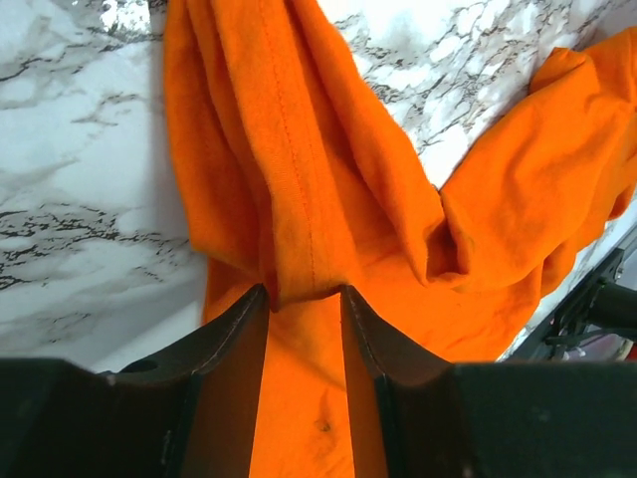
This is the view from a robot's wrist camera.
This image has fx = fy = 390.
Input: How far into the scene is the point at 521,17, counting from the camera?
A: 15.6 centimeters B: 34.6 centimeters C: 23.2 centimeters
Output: C
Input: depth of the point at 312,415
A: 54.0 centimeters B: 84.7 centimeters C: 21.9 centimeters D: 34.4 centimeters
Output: C
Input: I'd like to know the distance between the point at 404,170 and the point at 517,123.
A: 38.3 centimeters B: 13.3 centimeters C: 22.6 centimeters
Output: B
